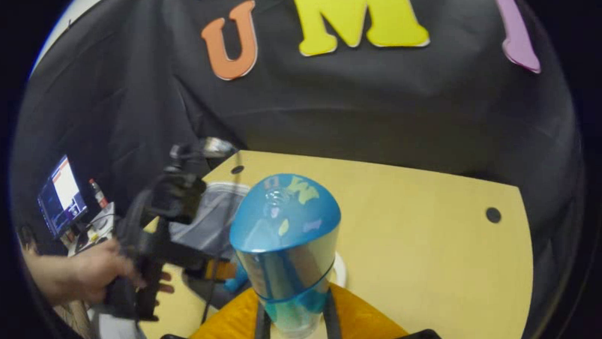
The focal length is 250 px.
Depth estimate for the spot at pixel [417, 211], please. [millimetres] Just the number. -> 503
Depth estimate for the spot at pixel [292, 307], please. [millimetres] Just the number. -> 91
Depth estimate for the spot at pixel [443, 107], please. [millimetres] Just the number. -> 557
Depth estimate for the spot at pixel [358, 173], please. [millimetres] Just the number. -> 683
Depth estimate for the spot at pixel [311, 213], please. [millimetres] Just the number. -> 78
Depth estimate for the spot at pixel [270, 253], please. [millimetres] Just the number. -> 69
